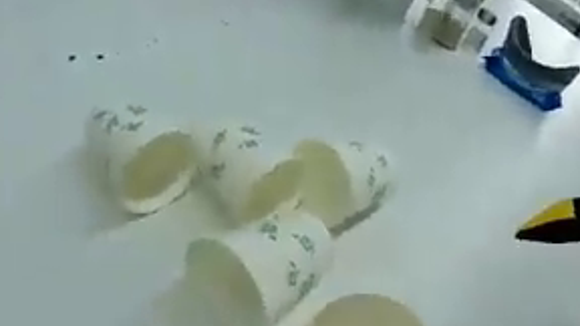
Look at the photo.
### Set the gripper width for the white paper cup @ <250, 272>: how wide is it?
Roughly 58 millimeters.

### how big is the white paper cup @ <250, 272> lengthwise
I'd put the white paper cup @ <250, 272> at 95 millimeters.

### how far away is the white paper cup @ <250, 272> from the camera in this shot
245 millimeters.

